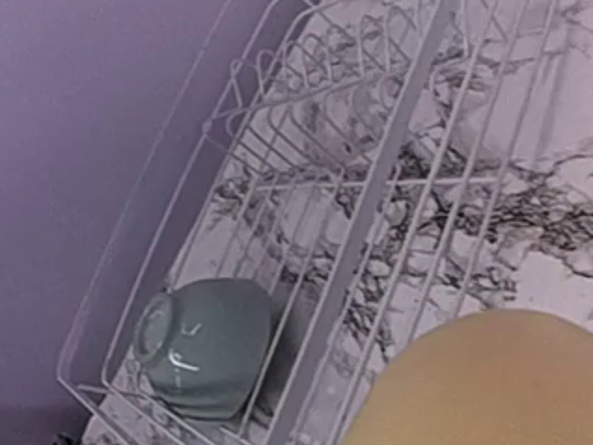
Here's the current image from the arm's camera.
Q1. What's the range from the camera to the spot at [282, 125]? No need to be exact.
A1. ~0.64 m.

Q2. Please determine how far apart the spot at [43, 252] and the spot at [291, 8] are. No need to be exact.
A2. ~0.42 m.

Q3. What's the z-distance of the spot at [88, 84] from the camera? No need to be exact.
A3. ~0.68 m.

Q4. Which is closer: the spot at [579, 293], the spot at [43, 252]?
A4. The spot at [579, 293].

